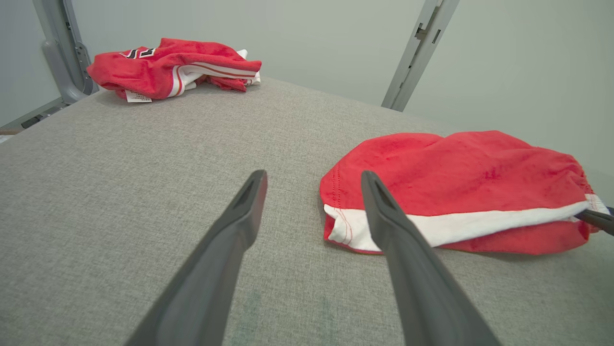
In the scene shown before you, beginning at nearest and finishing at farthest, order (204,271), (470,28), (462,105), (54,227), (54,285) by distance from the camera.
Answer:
(204,271) → (54,285) → (54,227) → (470,28) → (462,105)

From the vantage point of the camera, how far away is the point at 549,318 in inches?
7.03

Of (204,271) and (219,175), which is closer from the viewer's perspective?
(204,271)

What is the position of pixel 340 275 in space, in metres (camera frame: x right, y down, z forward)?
(0.026, 0.082, 0.175)

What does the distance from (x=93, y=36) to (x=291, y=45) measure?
0.620 metres

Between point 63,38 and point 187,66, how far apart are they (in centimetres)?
71.0

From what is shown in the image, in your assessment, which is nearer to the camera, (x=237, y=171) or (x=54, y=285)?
(x=54, y=285)

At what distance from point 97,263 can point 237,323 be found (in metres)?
0.101

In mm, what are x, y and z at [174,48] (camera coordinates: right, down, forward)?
(-179, -159, 311)

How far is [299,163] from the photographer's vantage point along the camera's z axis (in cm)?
25.3

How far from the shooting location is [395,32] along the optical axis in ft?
2.020

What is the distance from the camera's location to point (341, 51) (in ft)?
2.154

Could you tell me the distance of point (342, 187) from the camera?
210 mm

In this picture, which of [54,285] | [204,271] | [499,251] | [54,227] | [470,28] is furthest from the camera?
[470,28]

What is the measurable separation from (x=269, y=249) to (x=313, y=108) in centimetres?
24.1

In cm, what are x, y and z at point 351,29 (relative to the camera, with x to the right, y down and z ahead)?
(12.3, -36.7, 62.2)

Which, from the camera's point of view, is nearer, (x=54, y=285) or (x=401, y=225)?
(x=401, y=225)

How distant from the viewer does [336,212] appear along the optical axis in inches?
7.65

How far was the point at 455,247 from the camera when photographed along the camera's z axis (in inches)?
8.09

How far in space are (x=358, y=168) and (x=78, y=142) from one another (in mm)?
274

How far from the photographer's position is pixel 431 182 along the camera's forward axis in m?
0.222

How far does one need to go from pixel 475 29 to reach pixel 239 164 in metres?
0.720

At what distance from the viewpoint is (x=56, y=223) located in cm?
16.0
